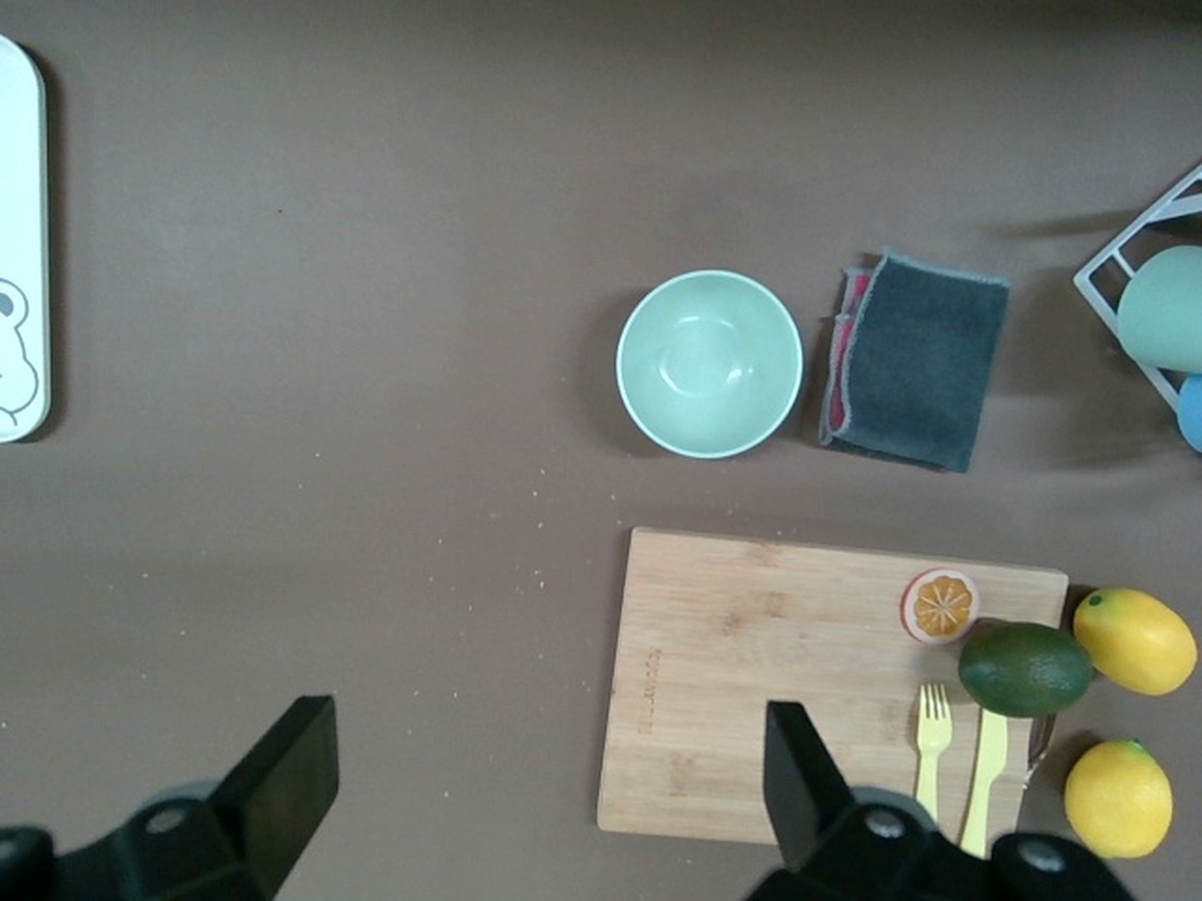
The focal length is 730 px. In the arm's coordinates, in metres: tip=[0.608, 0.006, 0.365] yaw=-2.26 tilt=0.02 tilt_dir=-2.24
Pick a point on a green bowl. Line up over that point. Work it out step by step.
Green bowl: at (710, 342)
Spot straight below the gripper: (573, 477)
Offset right in the image: about 0.097 m
Offset up in the image: about 0.095 m
Image right, in the arm's axes = (cos(yaw), sin(yaw)) = (cos(-2.26), sin(-2.26)) = (-0.636, -0.772)
Image up, in the arm's axes = (-sin(yaw), cos(yaw)) = (0.772, -0.636)
Move = offset right * image right + offset up * image up = 0.097 * (-0.636, -0.772) + 0.095 * (0.772, -0.636) = (0.012, -0.135) m
Goal = tip + move = (0.608, 0.006) + (0.012, -0.135) = (0.620, -0.129) m
Distance to move = sqrt(0.012^2 + (-0.135)^2) = 0.136 m
Lined up already (within 0.02 m)? 0.136 >= 0.02, so no
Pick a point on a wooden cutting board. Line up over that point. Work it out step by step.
Wooden cutting board: at (737, 627)
Spot straight below the gripper: (573, 477)
Offset right in the image: about 0.117 m
Offset up in the image: about -0.112 m
Image right, in the arm's axes = (cos(yaw), sin(yaw)) = (cos(-2.26), sin(-2.26)) = (-0.636, -0.772)
Image up, in the arm's axes = (-sin(yaw), cos(yaw)) = (0.772, -0.636)
Move = offset right * image right + offset up * image up = 0.117 * (-0.636, -0.772) + (-0.112) * (0.772, -0.636) = (-0.161, -0.019) m
Goal = tip + move = (0.608, 0.006) + (-0.161, -0.019) = (0.447, -0.013) m
Distance to move = sqrt((-0.161)^2 + (-0.019)^2) = 0.162 m
Lined up already (within 0.02 m)? 0.162 >= 0.02, so no
